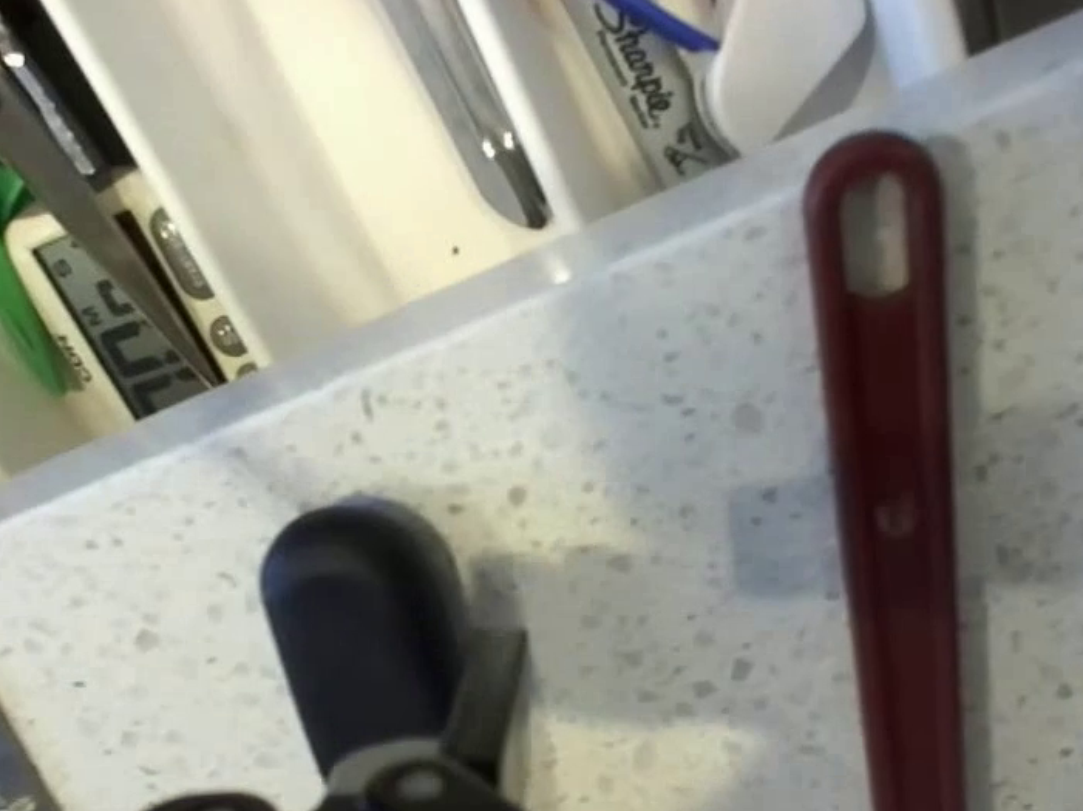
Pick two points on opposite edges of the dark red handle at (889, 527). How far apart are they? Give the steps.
Physical span ≈ 1.9 cm
Edge pixels: (840, 532), (955, 522)
Span in pixels = sqrt((955 - 840)^2 + (532 - 522)^2) = 115 px
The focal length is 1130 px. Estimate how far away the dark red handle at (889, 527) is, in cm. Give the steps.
Depth = focal length * physical span / span in pixels = 1130 * 1.9 / 115 = 18.7 cm
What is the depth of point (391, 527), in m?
0.19
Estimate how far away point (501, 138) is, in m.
0.30
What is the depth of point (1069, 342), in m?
0.17
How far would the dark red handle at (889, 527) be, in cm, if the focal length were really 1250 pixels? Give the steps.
Depth = focal length * physical span / span in pixels = 1250 * 1.9 / 115 = 20.7 cm
